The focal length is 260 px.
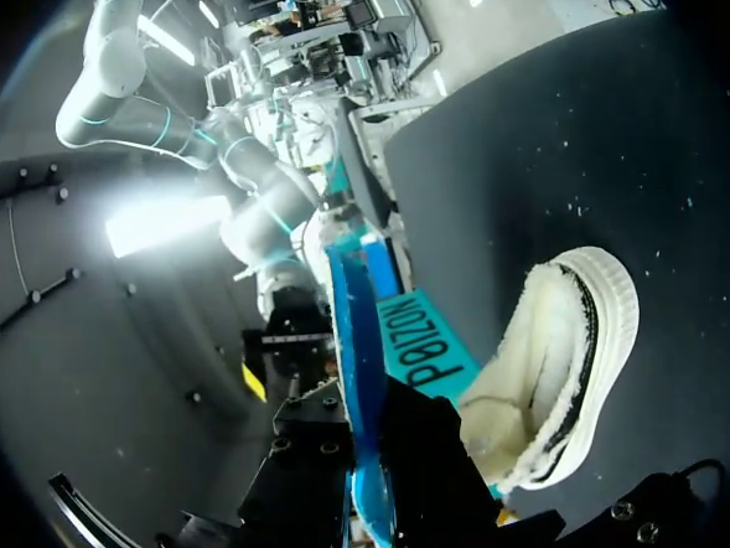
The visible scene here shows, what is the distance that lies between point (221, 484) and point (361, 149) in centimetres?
353.9

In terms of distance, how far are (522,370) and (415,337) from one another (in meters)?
0.40

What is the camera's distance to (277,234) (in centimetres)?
40.7

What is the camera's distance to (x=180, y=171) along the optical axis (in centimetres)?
273.3

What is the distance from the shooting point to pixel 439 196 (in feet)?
1.21

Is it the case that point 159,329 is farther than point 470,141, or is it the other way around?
point 159,329

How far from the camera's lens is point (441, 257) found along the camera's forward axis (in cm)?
45.4

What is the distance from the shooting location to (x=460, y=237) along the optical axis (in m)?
0.35

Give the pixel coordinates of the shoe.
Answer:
(559, 376)

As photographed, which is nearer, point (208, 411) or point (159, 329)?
point (159, 329)

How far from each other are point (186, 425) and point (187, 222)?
217.9cm

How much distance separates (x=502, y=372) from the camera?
16.6 centimetres

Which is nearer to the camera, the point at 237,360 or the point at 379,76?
the point at 379,76

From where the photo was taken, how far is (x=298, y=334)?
308 millimetres

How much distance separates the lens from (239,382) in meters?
3.24

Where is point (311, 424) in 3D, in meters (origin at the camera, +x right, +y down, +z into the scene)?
(-0.017, 0.048, 0.073)

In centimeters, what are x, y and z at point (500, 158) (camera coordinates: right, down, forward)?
(11.8, -10.2, 19.2)

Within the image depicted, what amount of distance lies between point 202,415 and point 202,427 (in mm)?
142

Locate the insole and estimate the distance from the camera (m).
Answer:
(356,349), 0.081 m
